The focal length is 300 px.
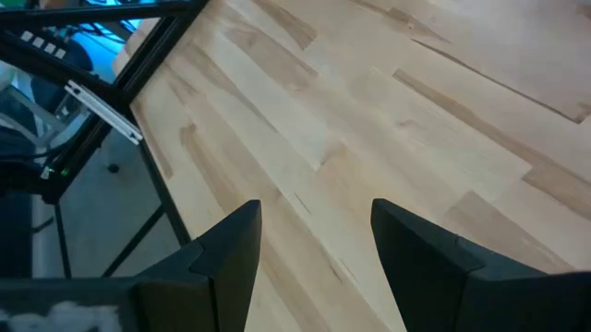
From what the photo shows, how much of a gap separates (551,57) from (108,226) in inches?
93.44

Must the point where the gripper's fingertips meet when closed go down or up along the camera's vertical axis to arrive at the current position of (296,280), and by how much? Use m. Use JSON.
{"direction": "down", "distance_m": 0.100}

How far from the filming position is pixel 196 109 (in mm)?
485

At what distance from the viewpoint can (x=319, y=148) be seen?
13.52 inches

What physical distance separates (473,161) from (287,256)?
8.01 inches

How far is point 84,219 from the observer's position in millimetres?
2231

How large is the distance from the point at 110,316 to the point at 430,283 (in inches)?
2.55

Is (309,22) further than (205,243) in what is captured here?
Yes

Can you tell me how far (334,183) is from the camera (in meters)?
0.322

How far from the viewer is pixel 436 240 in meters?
0.072

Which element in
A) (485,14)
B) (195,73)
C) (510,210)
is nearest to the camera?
(510,210)

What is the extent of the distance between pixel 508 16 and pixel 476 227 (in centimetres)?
20.1

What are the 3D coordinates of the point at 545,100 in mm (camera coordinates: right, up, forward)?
(208, 55, 246)

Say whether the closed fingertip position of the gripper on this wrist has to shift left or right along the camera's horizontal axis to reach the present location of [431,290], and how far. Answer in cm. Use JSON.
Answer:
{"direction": "right", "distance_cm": 2.2}

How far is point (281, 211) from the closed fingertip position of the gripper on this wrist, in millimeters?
241

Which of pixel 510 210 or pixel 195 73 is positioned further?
pixel 195 73

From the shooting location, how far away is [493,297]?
0.051 meters

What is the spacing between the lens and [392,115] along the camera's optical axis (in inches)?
12.21

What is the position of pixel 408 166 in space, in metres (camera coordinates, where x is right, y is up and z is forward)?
(0.110, 0.000, 0.287)

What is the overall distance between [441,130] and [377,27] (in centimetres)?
15.3

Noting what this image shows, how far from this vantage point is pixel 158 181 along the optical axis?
0.481m

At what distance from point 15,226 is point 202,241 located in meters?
3.470

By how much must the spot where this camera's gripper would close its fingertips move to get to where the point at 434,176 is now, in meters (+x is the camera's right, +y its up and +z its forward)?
(0.118, 0.010, 0.164)

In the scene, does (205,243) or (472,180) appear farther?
(472,180)

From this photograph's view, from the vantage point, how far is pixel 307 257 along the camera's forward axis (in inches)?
12.34

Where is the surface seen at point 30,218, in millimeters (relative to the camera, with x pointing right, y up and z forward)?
(-2388, -466, 2695)

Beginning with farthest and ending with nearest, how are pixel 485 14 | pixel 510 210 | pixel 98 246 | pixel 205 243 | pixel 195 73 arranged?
1. pixel 98 246
2. pixel 195 73
3. pixel 485 14
4. pixel 510 210
5. pixel 205 243
